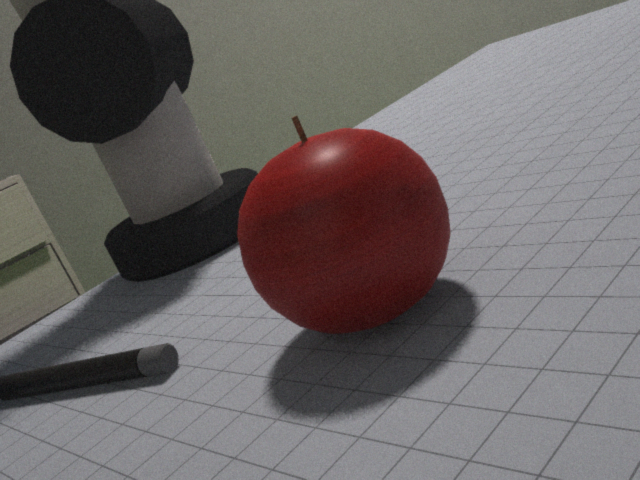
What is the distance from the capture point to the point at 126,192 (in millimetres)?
512

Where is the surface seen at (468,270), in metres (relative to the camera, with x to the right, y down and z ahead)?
(0.062, 0.013, 0.300)

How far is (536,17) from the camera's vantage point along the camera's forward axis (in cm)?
278.8

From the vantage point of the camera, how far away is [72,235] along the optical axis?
138.84 inches

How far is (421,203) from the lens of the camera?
25.6 centimetres

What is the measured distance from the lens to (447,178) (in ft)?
1.436

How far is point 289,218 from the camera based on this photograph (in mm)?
251

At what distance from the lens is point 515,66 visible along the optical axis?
0.694 metres

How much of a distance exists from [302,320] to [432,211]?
6.2cm

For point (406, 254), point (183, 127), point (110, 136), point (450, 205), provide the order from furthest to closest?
1. point (183, 127)
2. point (110, 136)
3. point (450, 205)
4. point (406, 254)

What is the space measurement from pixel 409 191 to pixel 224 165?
304.5 centimetres

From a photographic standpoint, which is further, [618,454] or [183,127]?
[183,127]

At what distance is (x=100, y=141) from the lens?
0.478m

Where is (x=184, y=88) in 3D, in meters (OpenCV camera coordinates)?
(-0.104, -0.116, 0.555)

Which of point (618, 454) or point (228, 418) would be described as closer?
point (618, 454)

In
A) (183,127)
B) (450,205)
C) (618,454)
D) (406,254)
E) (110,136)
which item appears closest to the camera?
(618,454)

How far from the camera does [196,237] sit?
0.488 meters

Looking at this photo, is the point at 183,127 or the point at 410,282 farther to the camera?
the point at 183,127

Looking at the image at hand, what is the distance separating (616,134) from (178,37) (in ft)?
1.015

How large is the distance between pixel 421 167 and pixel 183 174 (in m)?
0.274

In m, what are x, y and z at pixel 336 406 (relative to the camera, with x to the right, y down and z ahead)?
(0.006, 0.056, 0.242)

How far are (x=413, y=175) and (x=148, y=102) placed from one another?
262 mm

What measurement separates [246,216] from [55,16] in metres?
0.267
